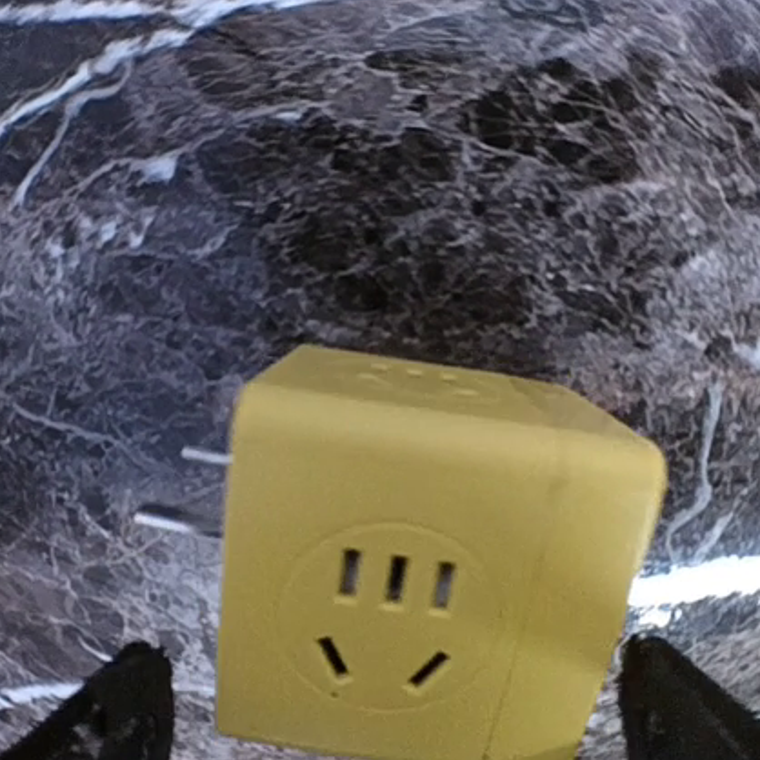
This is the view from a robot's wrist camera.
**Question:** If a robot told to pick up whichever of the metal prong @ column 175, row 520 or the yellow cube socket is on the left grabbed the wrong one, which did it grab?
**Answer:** The yellow cube socket.

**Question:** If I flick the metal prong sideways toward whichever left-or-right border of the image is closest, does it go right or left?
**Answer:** Left.

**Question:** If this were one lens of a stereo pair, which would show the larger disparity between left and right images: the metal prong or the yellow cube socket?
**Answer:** The yellow cube socket.

